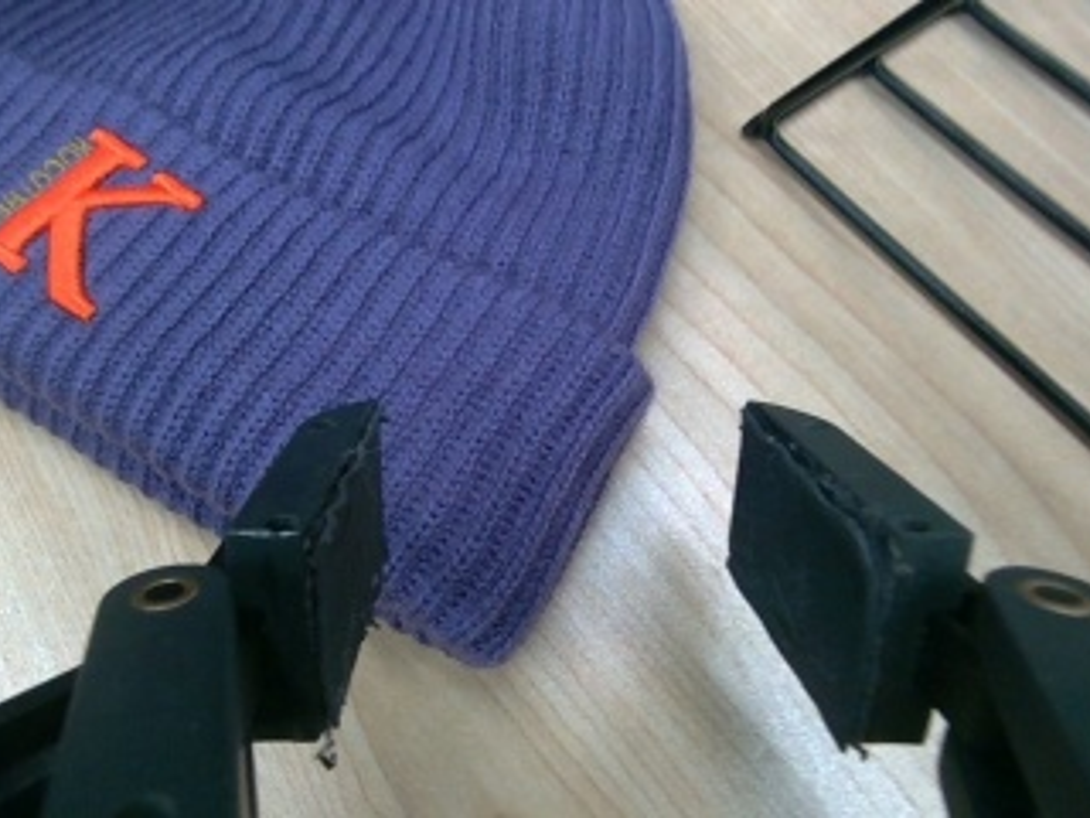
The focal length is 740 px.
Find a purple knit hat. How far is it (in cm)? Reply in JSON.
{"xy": [148, 284], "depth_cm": 14.8}
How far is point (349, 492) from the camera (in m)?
0.08
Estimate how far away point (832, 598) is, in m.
0.08
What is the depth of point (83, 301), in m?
0.15
